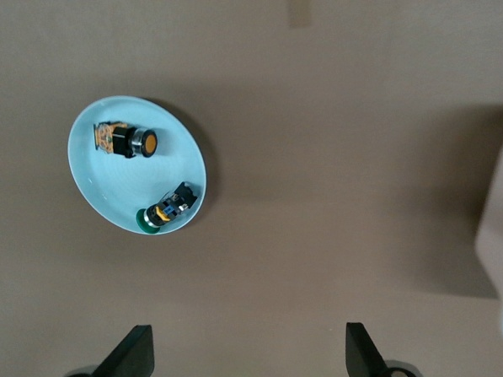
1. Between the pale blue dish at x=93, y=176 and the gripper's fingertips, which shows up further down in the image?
The gripper's fingertips.
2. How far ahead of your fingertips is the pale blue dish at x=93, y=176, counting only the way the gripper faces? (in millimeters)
About 287 millimeters.
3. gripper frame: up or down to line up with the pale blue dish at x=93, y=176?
Up.
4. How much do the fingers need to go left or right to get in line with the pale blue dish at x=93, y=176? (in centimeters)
Left 23.4 centimeters.
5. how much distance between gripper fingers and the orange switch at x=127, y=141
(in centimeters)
About 30.9 centimeters.
